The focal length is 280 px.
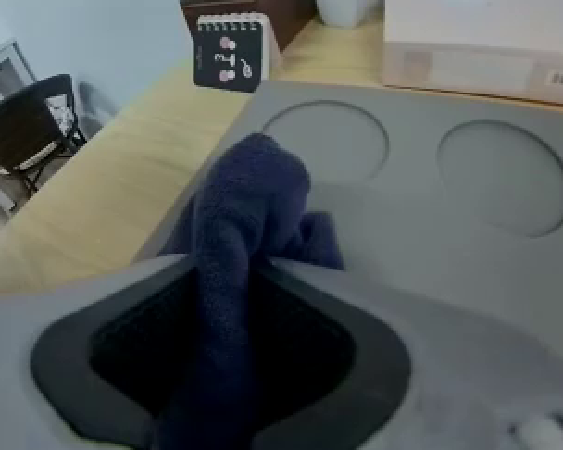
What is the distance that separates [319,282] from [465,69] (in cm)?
24.0

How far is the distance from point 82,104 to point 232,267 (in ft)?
4.309

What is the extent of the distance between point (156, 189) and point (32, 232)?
136mm

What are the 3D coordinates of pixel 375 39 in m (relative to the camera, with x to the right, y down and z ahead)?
(0.135, -0.231, 0.311)

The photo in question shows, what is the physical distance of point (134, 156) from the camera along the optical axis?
25.2 centimetres

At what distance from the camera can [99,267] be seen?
0.634ft

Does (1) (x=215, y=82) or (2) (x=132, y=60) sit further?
(2) (x=132, y=60)

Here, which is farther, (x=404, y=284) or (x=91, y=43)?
(x=91, y=43)

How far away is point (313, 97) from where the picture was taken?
0.189 meters

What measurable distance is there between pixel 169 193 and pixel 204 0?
0.249 m

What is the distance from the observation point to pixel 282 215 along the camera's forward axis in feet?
0.366

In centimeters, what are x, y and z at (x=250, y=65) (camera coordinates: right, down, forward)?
(-2.9, -17.1, 26.8)

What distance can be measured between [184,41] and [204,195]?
63.1cm

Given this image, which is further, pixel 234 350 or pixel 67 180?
pixel 67 180

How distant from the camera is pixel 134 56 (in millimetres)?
623

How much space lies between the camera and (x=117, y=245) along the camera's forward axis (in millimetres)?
202

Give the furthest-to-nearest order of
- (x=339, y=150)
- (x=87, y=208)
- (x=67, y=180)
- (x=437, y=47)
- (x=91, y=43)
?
(x=91, y=43), (x=67, y=180), (x=87, y=208), (x=437, y=47), (x=339, y=150)

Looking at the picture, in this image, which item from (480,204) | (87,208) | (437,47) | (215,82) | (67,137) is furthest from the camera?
(67,137)

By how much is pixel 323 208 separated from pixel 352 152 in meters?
0.042

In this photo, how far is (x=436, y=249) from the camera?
127 millimetres

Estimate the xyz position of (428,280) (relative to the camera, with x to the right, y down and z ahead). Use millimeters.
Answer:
(62, 26, 121)

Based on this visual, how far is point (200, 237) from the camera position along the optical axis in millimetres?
102

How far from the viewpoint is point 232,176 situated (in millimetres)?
104
